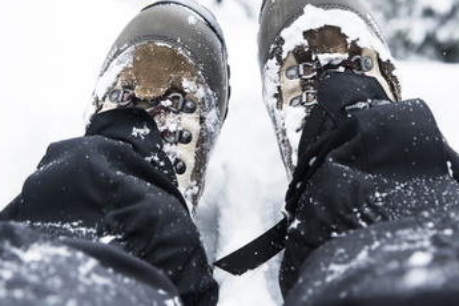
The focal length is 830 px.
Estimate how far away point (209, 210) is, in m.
0.689
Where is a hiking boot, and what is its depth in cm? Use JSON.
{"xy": [170, 83], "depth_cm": 70.3}
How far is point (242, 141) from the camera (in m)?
0.735
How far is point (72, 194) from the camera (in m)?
0.507
